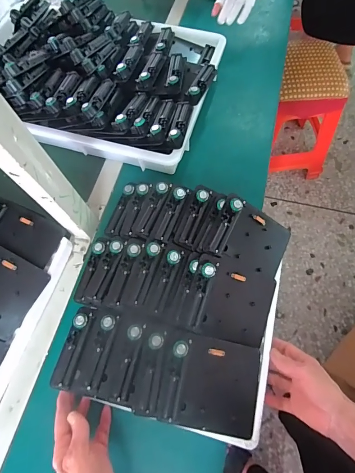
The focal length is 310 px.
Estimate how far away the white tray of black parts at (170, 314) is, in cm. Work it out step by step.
Endpoints: (217, 191), (153, 419)
Actual size ~ 37.2 cm
Apparent size = sqrt((217 - 153)**2 + (419 - 191)**2) = 237 px
Distance = focal length * actual size / apparent size = 310 * 37.2 / 237 = 48.7 cm
